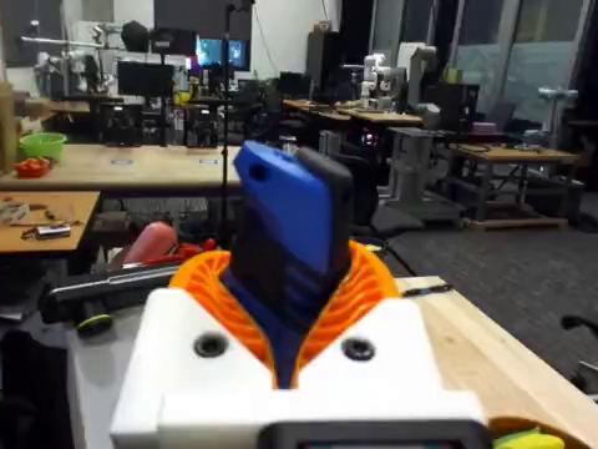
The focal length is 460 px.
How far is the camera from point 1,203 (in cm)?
157.8

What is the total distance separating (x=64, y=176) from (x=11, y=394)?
2039 millimetres

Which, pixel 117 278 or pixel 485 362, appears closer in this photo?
pixel 117 278

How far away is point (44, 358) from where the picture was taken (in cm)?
27.6

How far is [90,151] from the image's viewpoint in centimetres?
264.2

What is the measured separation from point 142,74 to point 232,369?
4.35m

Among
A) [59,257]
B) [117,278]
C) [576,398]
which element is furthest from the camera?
[59,257]

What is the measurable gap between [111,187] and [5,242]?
793mm

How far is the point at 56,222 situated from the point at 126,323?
1420 millimetres

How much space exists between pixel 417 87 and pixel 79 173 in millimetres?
3249

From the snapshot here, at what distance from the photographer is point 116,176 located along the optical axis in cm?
215.3

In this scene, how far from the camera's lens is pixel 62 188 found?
200.4 cm

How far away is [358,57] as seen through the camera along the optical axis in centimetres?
618.1

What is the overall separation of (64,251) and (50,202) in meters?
0.47

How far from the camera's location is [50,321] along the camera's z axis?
0.25m

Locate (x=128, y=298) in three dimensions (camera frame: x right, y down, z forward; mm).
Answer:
(-100, 43, 262)

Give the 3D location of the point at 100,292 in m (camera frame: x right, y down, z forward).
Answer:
(-0.113, 0.039, 0.254)

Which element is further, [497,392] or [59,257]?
[59,257]

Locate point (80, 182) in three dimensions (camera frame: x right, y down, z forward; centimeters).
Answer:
(-99.9, -19.1, 202.8)

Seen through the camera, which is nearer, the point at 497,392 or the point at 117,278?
the point at 117,278

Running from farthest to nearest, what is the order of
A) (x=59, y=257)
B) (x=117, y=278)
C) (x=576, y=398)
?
1. (x=59, y=257)
2. (x=576, y=398)
3. (x=117, y=278)

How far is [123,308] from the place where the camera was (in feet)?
0.86

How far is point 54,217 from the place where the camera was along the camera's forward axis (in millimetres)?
1532
